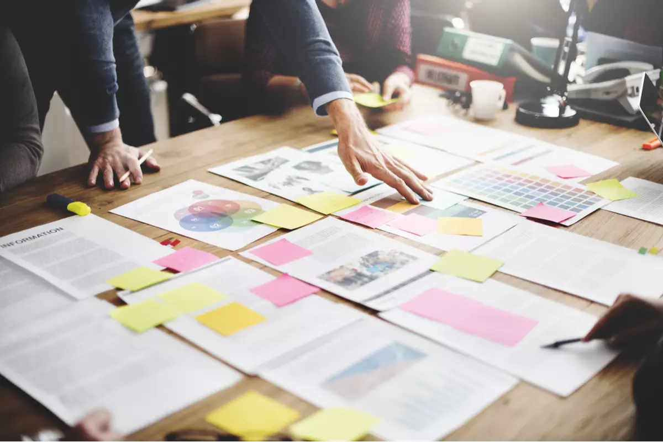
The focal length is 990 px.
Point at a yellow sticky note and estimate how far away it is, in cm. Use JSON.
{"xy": [287, 217], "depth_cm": 154.5}
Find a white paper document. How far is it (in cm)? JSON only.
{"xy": [259, 335], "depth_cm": 123.2}
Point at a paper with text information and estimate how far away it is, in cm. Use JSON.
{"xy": [527, 349], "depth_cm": 121.0}
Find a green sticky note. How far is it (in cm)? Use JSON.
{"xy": [467, 265], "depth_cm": 139.4}
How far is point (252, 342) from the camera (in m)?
1.219
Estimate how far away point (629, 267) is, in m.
1.396
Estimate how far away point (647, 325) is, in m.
1.209
